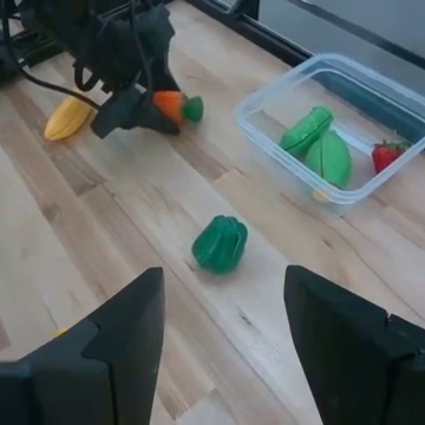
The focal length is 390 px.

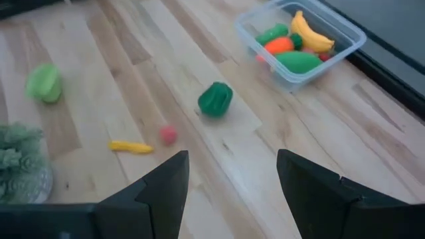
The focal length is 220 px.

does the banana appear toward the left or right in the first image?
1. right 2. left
2
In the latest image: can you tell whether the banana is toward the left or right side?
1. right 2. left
1
